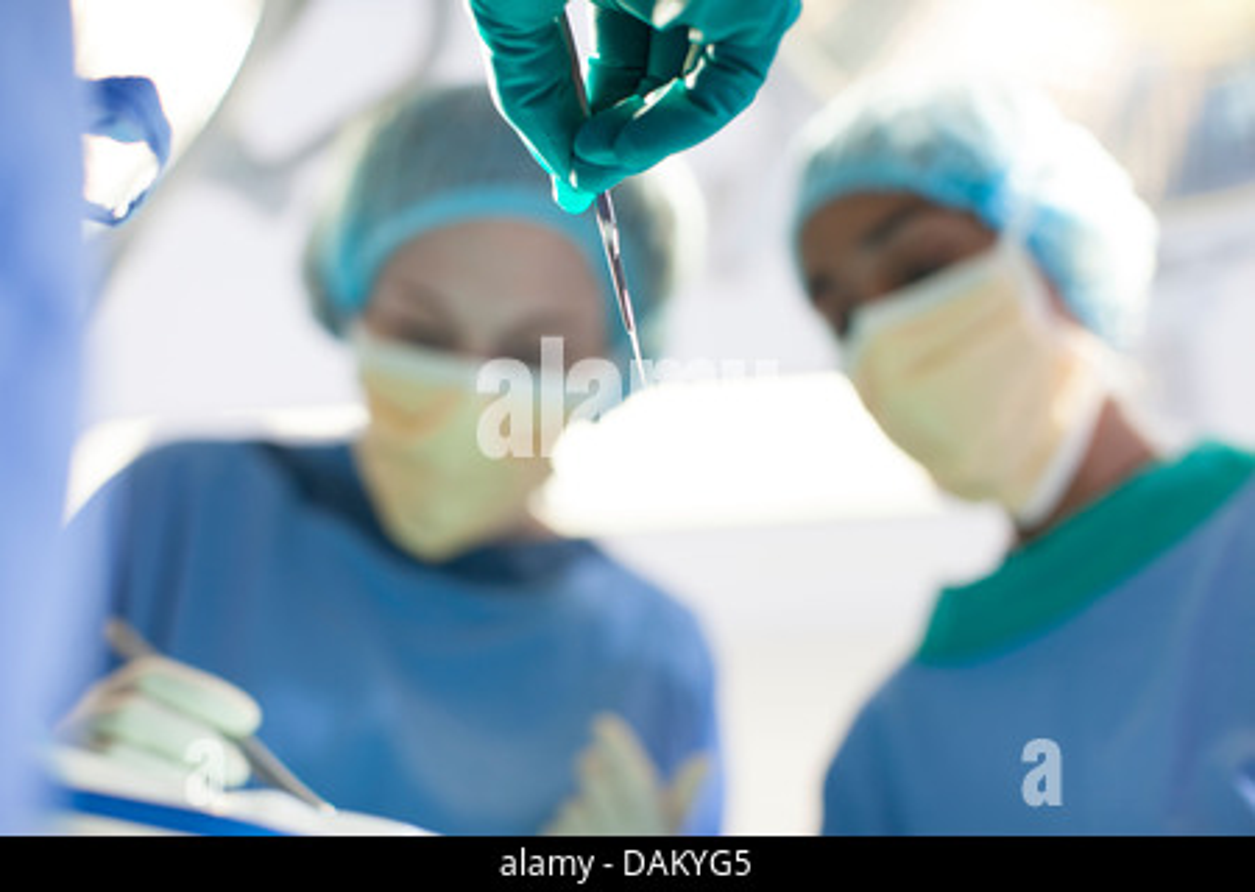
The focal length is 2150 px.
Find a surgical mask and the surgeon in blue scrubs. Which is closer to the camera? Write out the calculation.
Surgical mask: pixel (983, 383), depth ≈ 138.5 cm
Surgeon in blue scrubs: pixel (419, 522), depth ≈ 152.6 cm
Compare the depths: 138.5 < 152.6
Closer to the camera: surgical mask
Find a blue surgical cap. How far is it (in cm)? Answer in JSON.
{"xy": [481, 185], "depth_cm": 142.8}
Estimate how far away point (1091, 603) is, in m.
1.341
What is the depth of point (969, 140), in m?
1.384
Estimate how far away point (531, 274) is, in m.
1.402
